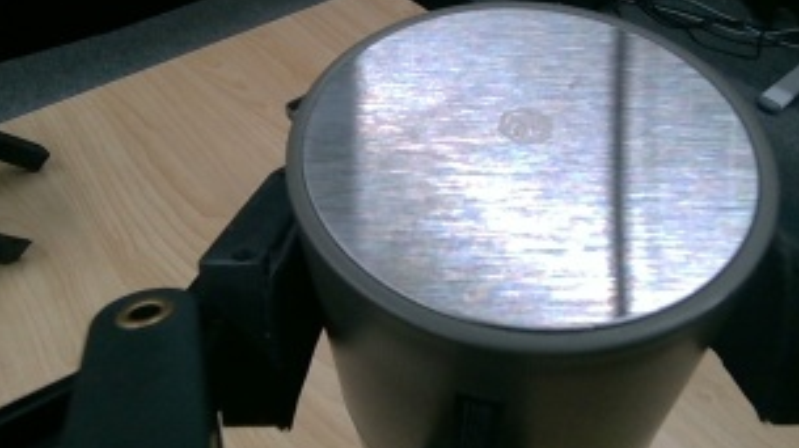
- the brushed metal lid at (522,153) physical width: 5.7 cm
